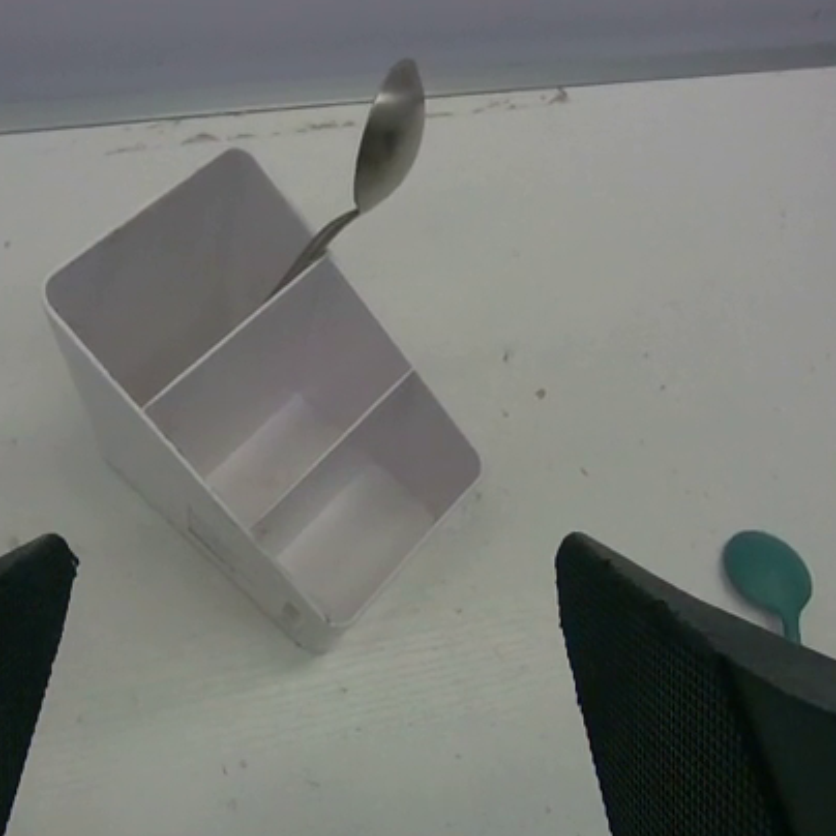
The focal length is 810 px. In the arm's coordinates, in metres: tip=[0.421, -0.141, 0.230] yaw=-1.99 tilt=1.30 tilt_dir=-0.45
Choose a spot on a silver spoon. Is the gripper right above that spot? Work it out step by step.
Silver spoon: at (392, 131)
Spot straight below the gripper: (259, 739)
Error right in the image ≈ 0.029 m
Error up in the image ≈ 0.168 m
Image right, in the arm's axes = (cos(yaw), sin(yaw)) = (cos(-1.99), sin(-1.99)) = (-0.407, -0.913)
Image up, in the arm's axes = (-sin(yaw), cos(yaw)) = (0.913, -0.407)
Move = error right · image right + error up · image up = 0.029 · (-0.407, -0.913) + 0.168 · (0.913, -0.407) = (0.142, -0.095) m
Goal = tip + move = (0.421, -0.141) + (0.142, -0.095) = (0.563, -0.236) m
Length of the move = √(0.142² + (-0.095)²) = 0.171 m
Lined up (within 0.02 m)? 0.171 ≥ 0.02, so no
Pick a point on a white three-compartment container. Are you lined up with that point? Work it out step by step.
White three-compartment container: at (278, 429)
Spot straight below the gripper: (259, 739)
Error right in the image ≈ 0.002 m
Error up in the image ≈ 0.142 m
Image right, in the arm's axes = (cos(yaw), sin(yaw)) = (cos(-1.99), sin(-1.99)) = (-0.407, -0.913)
Image up, in the arm's axes = (-sin(yaw), cos(yaw)) = (0.913, -0.407)
Move = error right · image right + error up · image up = 0.002 · (-0.407, -0.913) + 0.142 · (0.913, -0.407) = (0.129, -0.060) m
Goal = tip + move = (0.421, -0.141) + (0.129, -0.060) = (0.550, -0.201) m
Length of the move = √(0.129² + (-0.060)²) = 0.142 m
Lined up (within 0.02 m)? 0.142 ≥ 0.02, so no
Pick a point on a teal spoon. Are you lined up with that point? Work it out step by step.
Teal spoon: at (764, 570)
Spot straight below the gripper: (259, 739)
Error right in the image ≈ 0.245 m
Error up in the image ≈ 0.081 m
Image right, in the arm's axes = (cos(yaw), sin(yaw)) = (cos(-1.99), sin(-1.99)) = (-0.407, -0.913)
Image up, in the arm's axes = (-sin(yaw), cos(yaw)) = (0.913, -0.407)
Move = error right · image right + error up · image up = 0.245 · (-0.407, -0.913) + 0.081 · (0.913, -0.407) = (-0.026, -0.257) m
Goal = tip + move = (0.421, -0.141) + (-0.026, -0.257) = (0.395, -0.398) m
Length of the move = √((-0.026)² + (-0.257)²) = 0.258 m
Lined up (within 0.02 m)? 0.258 ≥ 0.02, so no
